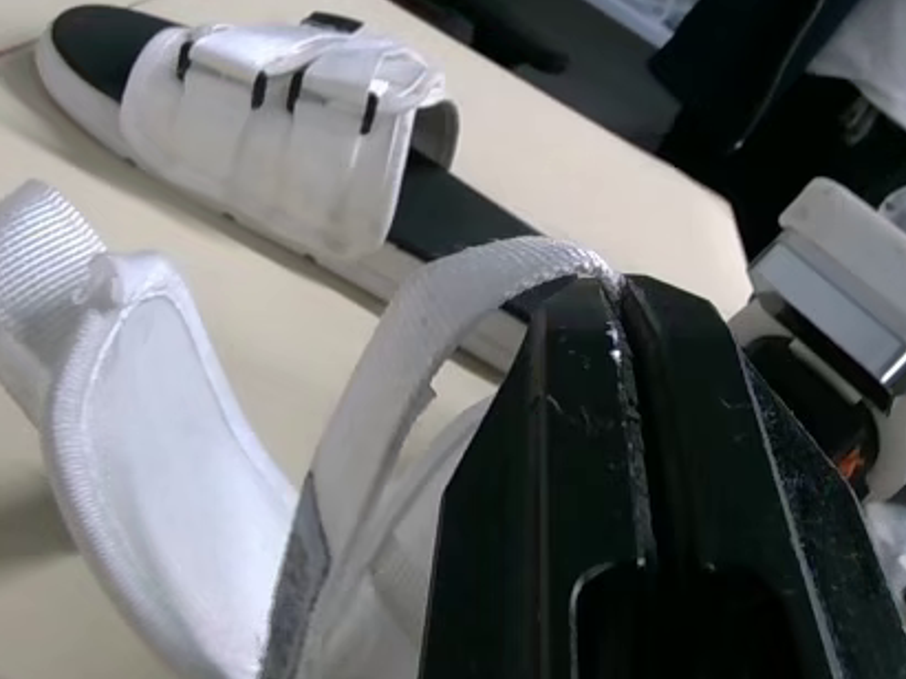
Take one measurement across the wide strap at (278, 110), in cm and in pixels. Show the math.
Actual size ≈ 10.1 cm
Edges: (149, 46), (402, 172)
Apparent size = √((402 − 149)² + (172 − 46)²) = 283 px
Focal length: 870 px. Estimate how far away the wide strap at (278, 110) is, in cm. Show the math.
Depth = focal length × actual size ÷ apparent size = 870 × 10.1 ÷ 283 = 31.0 cm
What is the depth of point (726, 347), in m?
0.076
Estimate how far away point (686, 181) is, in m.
0.761
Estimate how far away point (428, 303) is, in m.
0.099
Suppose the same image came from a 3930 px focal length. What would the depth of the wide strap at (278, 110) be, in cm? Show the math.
Depth = focal length × actual size ÷ apparent size = 3930 × 10.1 ÷ 283 = 140.3 cm
